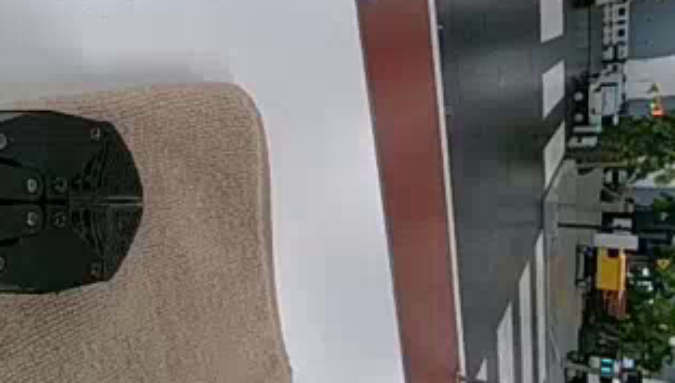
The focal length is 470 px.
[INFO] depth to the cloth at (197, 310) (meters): 0.249
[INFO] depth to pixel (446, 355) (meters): 3.116
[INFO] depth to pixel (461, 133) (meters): 3.276
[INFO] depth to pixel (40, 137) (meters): 0.150
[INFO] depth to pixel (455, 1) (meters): 3.137
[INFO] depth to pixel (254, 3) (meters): 0.284
